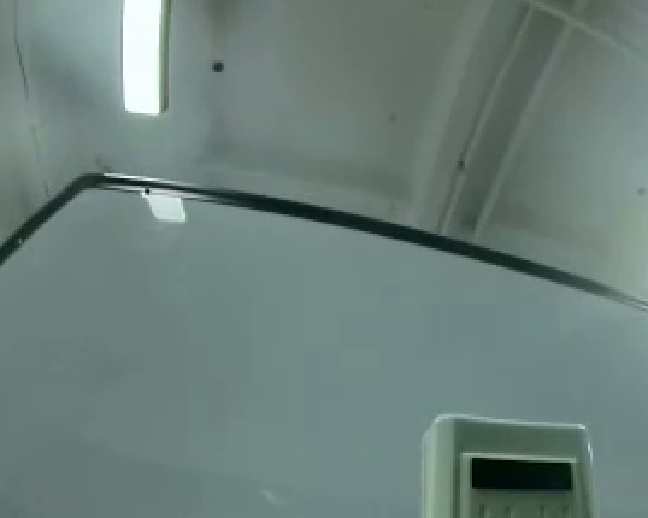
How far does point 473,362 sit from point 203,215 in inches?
10.95

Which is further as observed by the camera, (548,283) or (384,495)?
(548,283)

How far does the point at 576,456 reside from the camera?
7.3 cm

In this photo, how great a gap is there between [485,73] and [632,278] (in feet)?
6.39

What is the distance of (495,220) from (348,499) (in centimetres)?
247.2

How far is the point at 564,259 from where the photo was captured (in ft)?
7.65

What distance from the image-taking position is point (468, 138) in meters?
1.94

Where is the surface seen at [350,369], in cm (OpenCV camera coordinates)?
(1.4, 6.8, 22.9)

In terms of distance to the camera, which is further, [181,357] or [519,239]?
[519,239]

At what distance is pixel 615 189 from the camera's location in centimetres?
193.4

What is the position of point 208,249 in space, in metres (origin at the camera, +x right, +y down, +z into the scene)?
(-0.095, -0.010, 0.331)

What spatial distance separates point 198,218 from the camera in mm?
370

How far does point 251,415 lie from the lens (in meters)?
0.21

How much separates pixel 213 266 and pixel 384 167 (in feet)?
7.12

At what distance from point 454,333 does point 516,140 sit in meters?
2.00

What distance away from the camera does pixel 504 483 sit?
2.96 inches

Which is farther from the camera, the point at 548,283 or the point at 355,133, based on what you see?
the point at 355,133

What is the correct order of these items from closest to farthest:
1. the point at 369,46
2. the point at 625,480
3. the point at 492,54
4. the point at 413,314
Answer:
the point at 625,480, the point at 413,314, the point at 492,54, the point at 369,46

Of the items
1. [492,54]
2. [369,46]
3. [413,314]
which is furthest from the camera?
[369,46]

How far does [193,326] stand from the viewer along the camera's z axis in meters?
0.26

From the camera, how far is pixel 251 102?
2.33 metres

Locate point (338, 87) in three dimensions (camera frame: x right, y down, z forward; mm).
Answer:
(30, -955, 2159)

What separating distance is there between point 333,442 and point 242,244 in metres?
0.20
